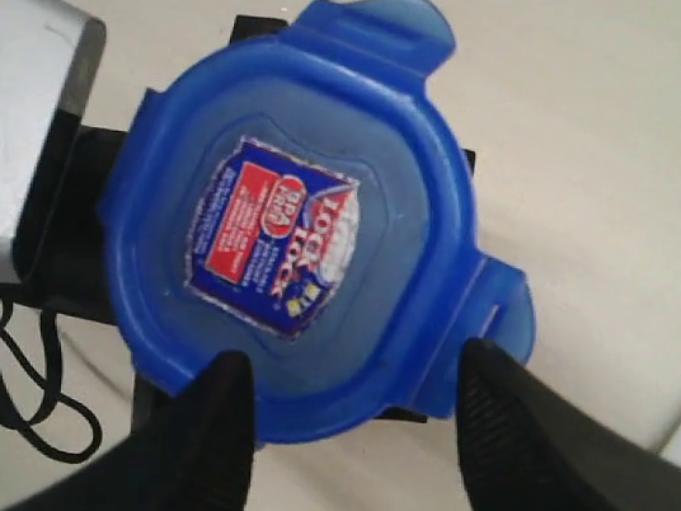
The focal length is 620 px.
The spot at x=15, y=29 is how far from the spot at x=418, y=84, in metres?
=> 0.096 metres.
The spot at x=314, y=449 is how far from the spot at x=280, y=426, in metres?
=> 0.184 metres.
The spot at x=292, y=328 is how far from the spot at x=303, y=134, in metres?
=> 0.043 metres.
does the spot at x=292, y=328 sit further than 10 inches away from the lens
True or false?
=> False.
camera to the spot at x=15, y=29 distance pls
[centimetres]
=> 14.8 centimetres.
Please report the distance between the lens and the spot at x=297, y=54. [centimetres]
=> 13.9 centimetres.
